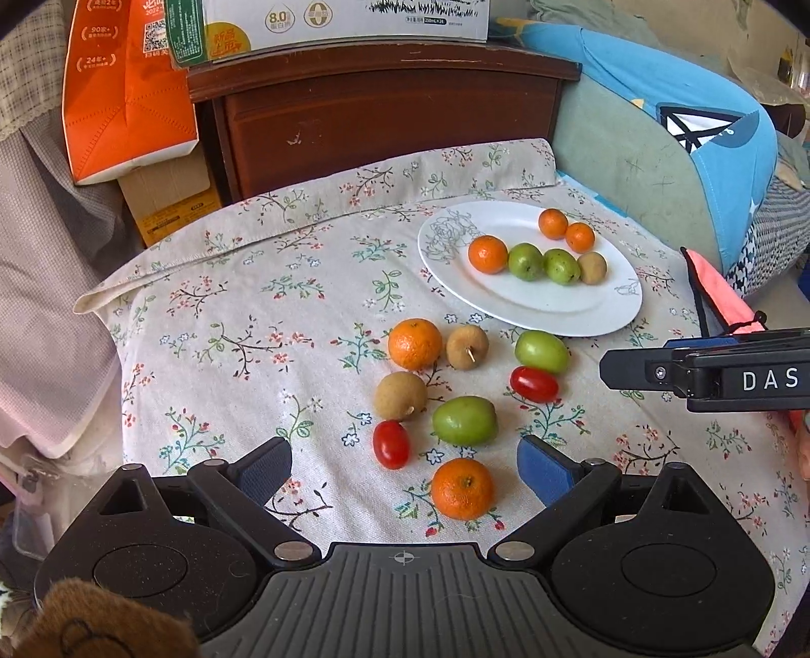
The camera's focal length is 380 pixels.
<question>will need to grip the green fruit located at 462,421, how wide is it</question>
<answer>3.4 cm.</answer>
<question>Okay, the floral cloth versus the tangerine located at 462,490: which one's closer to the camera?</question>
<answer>The tangerine.</answer>
